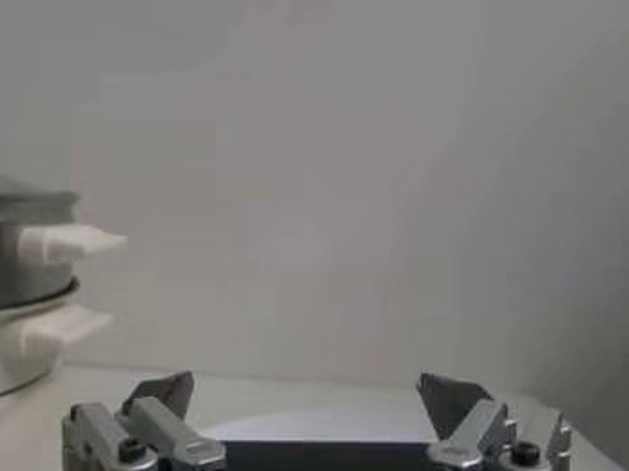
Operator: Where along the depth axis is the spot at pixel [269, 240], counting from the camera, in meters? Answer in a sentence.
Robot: The spot at pixel [269, 240] sits about 0.745 meters away.
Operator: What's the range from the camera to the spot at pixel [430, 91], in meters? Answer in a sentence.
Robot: I'd say 0.748 meters.
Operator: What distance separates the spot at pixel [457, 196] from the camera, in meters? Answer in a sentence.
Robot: The camera is 0.767 meters from the spot at pixel [457, 196].
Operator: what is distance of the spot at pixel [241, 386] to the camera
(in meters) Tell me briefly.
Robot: About 0.710 meters.
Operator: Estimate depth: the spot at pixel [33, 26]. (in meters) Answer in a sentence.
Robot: I'd say 0.695 meters.
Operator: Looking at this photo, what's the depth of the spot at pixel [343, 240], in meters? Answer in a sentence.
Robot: It's about 0.756 meters away.
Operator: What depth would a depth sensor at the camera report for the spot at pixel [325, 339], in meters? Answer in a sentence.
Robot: The camera is 0.766 meters from the spot at pixel [325, 339].
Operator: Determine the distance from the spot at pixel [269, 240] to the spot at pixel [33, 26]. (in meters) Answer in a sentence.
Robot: They're about 0.384 meters apart.
